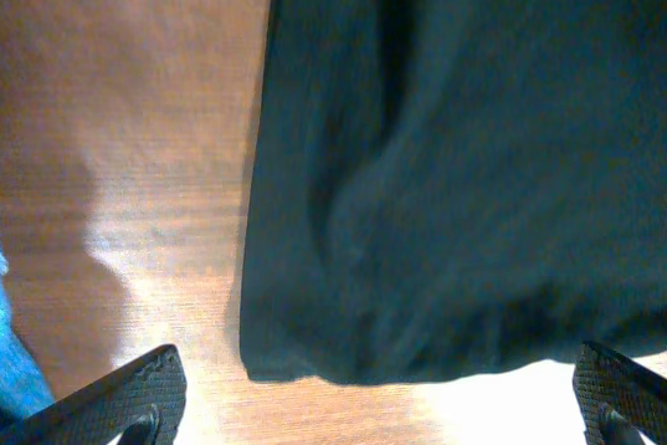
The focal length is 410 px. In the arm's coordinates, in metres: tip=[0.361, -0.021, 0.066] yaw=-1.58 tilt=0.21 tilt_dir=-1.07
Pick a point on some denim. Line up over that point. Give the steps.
Denim: pixel (18, 395)
Where the gripper would land: (346, 236)
Offset right in the image: about -0.127 m
Offset up in the image: about -0.050 m
Image right, in the arm's axes = (cos(yaw), sin(yaw)) = (cos(-1.58), sin(-1.58)) = (-0.009, -1.000)
Image up, in the arm's axes = (-sin(yaw), cos(yaw)) = (1.000, -0.009)
Move = offset right * image right + offset up * image up = -0.127 * (-0.009, -1.000) + (-0.050) * (1.000, -0.009) = (-0.049, 0.127) m
Goal = tip + move = (0.361, -0.021) + (-0.049, 0.127) = (0.312, 0.106) m
Length of the move = sqrt((-0.049)^2 + 0.127^2) = 0.136 m
Lined up to begin with (within 0.02 m)? 0.136 >= 0.02, so no
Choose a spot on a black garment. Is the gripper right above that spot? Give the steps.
Black garment: pixel (514, 185)
Where the gripper would land: (346, 236)
Offset right in the image: about 0.075 m
Offset up in the image: about 0.020 m
Image right, in the arm's axes = (cos(yaw), sin(yaw)) = (cos(-1.58), sin(-1.58)) = (-0.009, -1.000)
Image up, in the arm's axes = (-sin(yaw), cos(yaw)) = (1.000, -0.009)
Move = offset right * image right + offset up * image up = 0.075 * (-0.009, -1.000) + 0.020 * (1.000, -0.009) = (0.019, -0.075) m
Goal = tip + move = (0.361, -0.021) + (0.019, -0.075) = (0.380, -0.096) m
Length of the move = sqrt(0.019^2 + (-0.075)^2) = 0.077 m
Lined up (within 0.02 m)? 0.077 >= 0.02, so no
